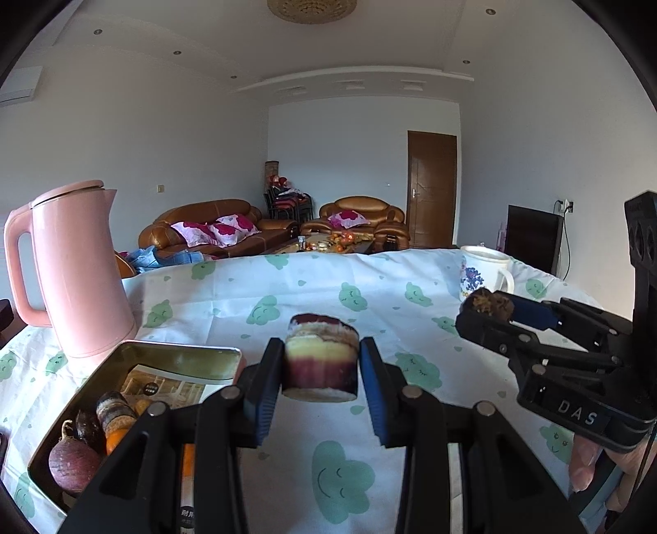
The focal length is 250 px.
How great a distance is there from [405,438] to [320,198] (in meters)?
4.575

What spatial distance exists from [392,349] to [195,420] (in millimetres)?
260

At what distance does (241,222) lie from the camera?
117.36 inches

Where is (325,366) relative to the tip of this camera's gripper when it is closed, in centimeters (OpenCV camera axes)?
(0.2, 0.0, -3.2)

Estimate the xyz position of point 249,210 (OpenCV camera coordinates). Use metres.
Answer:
(-1.070, -1.041, 3.528)

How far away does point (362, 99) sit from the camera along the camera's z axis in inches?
140.71

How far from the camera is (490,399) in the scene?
0.625 feet

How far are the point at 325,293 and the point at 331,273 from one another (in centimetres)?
3.8

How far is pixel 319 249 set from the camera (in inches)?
79.07

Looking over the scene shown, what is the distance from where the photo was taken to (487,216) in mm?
2610

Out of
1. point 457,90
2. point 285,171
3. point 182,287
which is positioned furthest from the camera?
point 285,171

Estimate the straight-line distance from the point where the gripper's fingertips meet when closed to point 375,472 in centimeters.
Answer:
11.1

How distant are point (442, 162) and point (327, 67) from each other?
2.448m

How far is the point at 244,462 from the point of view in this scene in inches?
5.78

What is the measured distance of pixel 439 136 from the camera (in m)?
3.476

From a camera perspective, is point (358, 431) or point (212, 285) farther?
point (212, 285)

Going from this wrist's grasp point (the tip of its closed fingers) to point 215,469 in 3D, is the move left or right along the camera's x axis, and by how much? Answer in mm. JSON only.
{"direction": "left", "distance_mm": 26}

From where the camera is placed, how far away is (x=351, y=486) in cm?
13.0

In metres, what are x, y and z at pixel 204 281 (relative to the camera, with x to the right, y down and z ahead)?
(-0.195, 0.001, 0.386)

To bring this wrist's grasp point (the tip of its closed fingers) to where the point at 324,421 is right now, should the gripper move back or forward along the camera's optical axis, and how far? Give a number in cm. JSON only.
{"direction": "forward", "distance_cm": 6.0}

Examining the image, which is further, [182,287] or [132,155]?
[132,155]

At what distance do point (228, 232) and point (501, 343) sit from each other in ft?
9.124

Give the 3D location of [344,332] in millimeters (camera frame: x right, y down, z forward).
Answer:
(10, 23, 109)

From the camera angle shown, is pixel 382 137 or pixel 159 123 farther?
pixel 382 137

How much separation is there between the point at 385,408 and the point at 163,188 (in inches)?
122.64

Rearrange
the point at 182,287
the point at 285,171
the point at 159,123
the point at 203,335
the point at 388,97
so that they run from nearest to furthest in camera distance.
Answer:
the point at 203,335, the point at 182,287, the point at 159,123, the point at 388,97, the point at 285,171

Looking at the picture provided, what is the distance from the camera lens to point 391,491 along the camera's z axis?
123 mm
